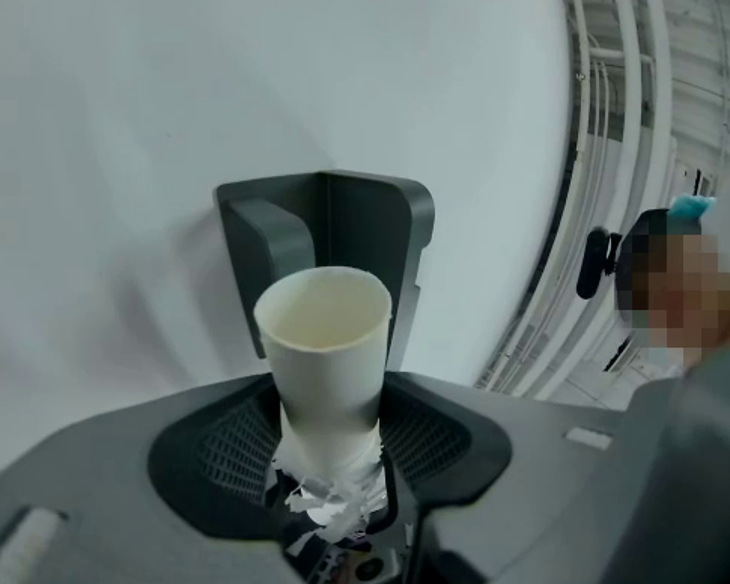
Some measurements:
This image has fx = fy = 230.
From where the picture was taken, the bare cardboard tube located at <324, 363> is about 63 millimeters away.
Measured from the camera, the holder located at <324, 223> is 185 millimeters away.
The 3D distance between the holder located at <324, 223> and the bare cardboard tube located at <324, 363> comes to 147 millimeters.
